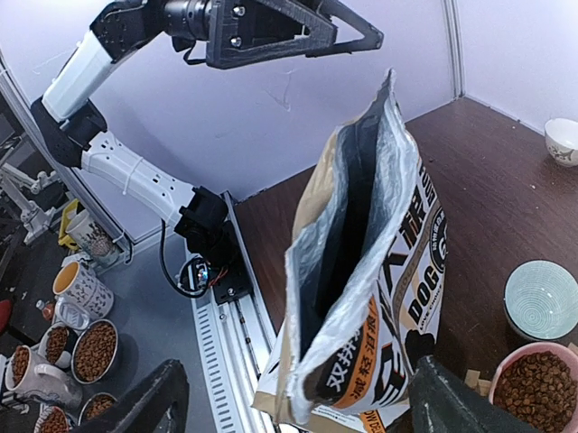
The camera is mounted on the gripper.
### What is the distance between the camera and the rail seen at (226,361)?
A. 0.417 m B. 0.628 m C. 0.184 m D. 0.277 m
A

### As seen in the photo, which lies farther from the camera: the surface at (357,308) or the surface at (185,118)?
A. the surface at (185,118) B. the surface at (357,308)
A

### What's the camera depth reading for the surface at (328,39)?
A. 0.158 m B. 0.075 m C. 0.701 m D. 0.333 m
A

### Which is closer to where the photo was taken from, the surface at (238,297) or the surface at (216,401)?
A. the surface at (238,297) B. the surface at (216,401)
B

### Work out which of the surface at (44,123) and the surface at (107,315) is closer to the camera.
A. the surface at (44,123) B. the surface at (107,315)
A

